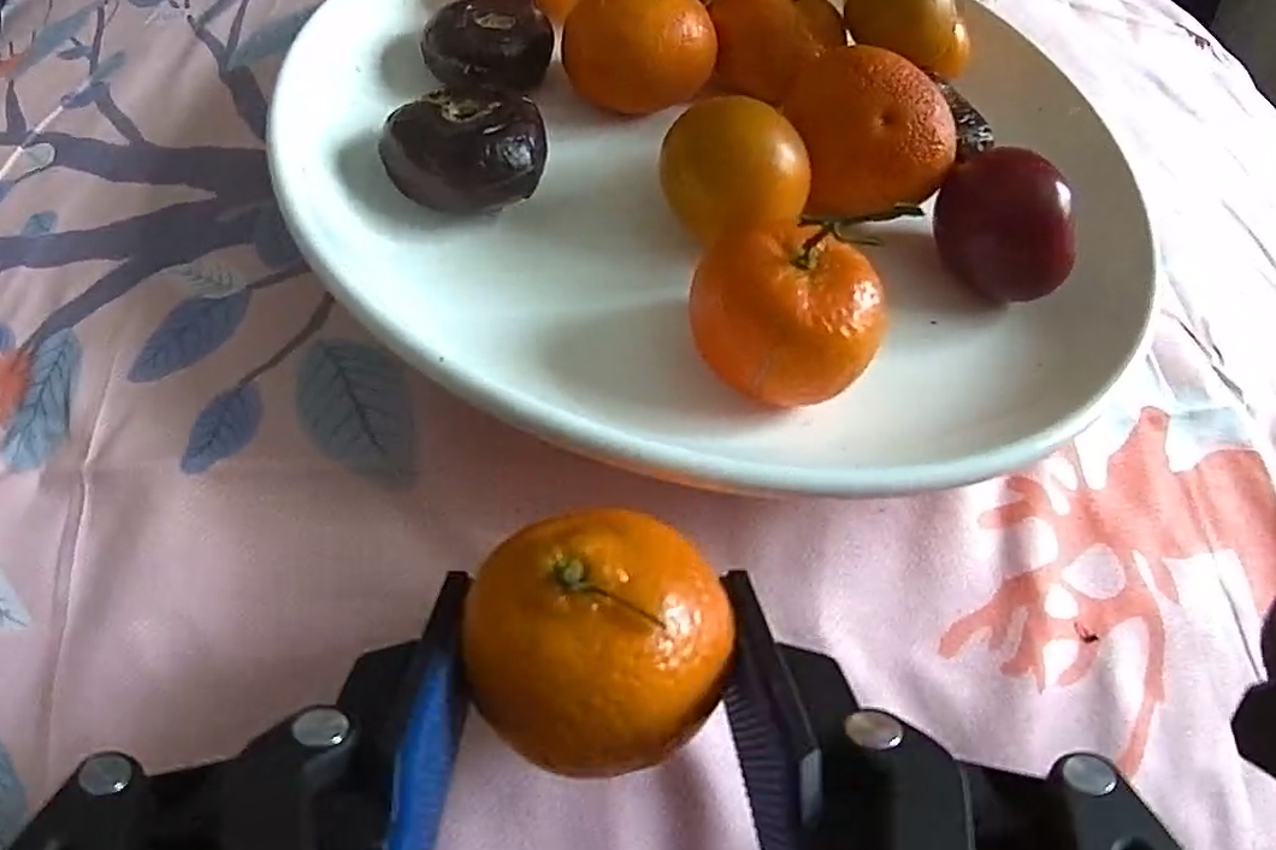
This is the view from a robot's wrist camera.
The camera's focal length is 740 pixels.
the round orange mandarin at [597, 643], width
1.5 inches.
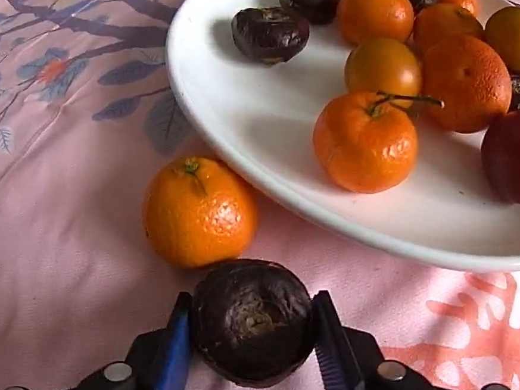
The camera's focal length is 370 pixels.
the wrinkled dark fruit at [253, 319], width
1.4 inches.
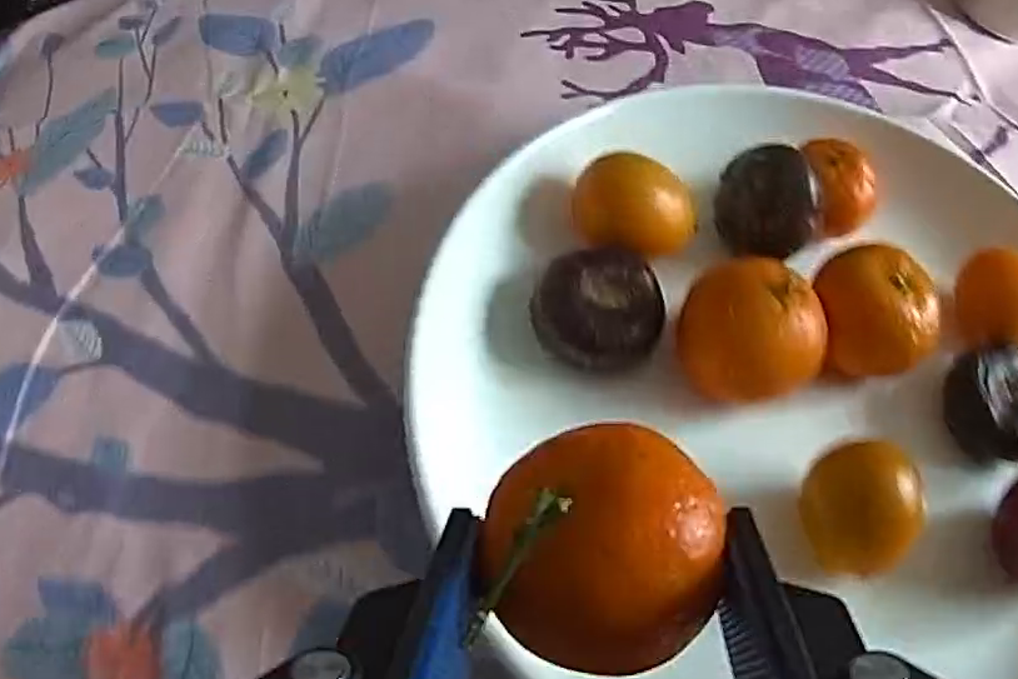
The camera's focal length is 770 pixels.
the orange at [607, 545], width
1.4 inches.
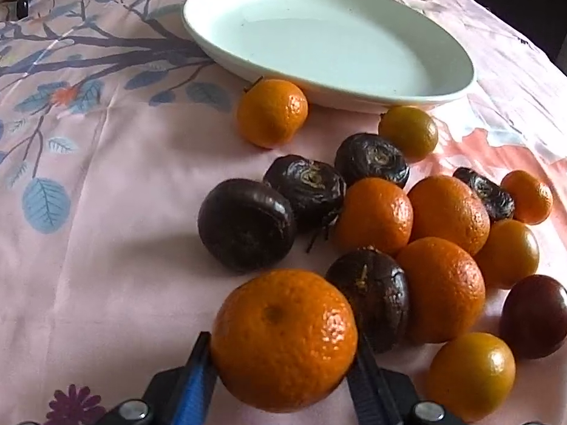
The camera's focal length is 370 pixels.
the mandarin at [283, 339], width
1.6 inches.
